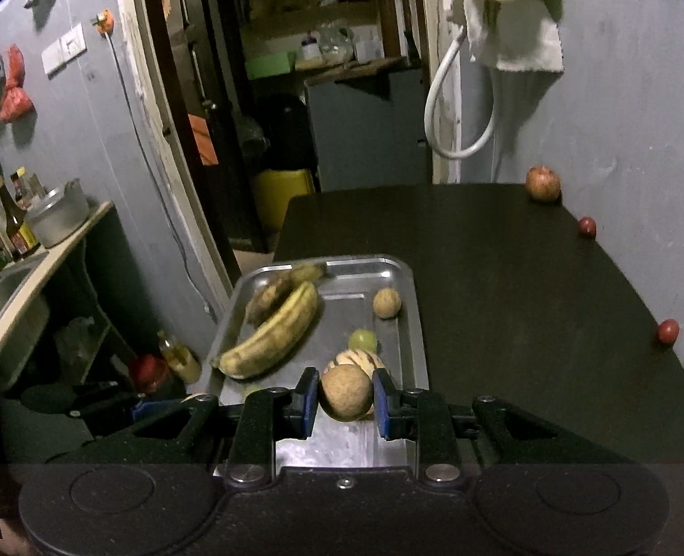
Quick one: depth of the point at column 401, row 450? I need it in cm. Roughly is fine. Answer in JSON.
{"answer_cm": 23}

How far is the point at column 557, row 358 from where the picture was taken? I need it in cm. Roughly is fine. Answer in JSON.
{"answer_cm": 27}

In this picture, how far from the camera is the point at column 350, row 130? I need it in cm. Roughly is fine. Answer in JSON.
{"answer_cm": 111}

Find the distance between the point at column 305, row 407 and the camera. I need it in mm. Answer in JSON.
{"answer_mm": 101}

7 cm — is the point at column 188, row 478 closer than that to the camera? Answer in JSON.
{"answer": true}

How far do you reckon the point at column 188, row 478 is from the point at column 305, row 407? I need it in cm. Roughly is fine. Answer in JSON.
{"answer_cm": 6}

